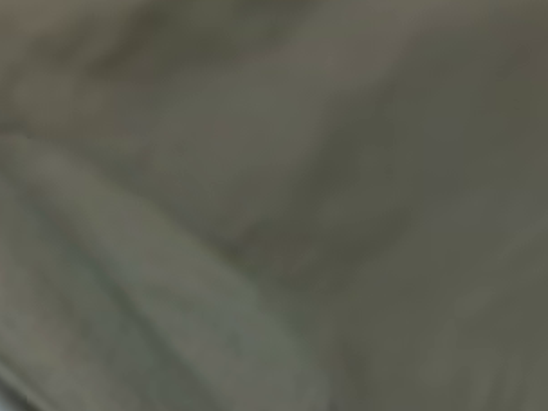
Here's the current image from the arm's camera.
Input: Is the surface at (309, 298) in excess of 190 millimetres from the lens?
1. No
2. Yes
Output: 2
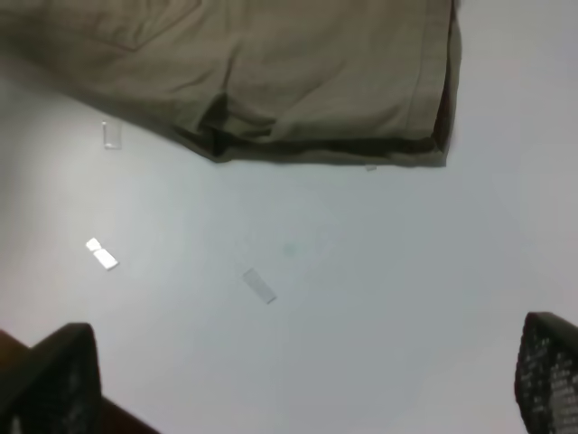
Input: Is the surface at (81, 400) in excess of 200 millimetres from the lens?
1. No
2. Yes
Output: 1
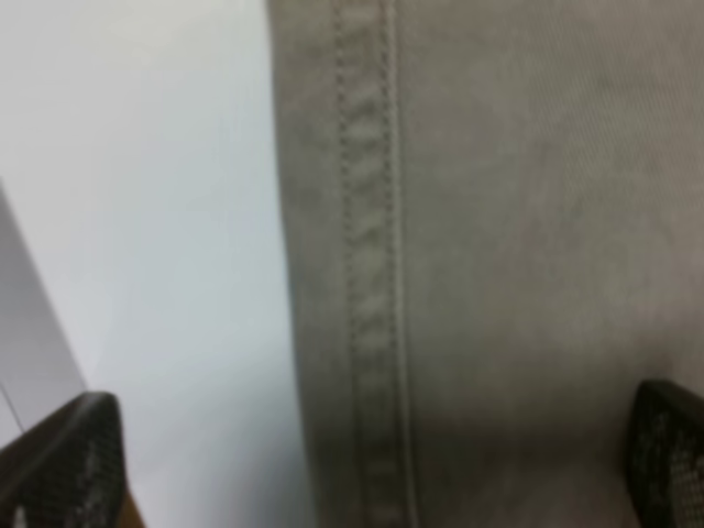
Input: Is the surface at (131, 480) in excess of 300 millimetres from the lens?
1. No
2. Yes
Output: 1
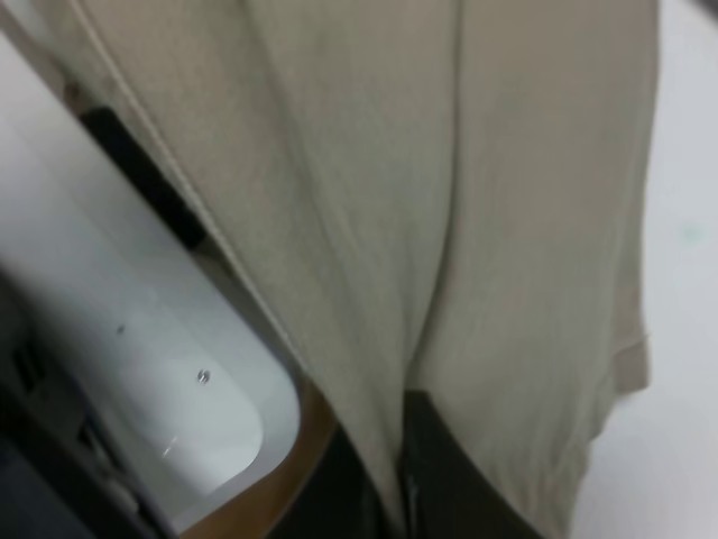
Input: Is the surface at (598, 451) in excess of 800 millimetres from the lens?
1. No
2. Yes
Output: 1
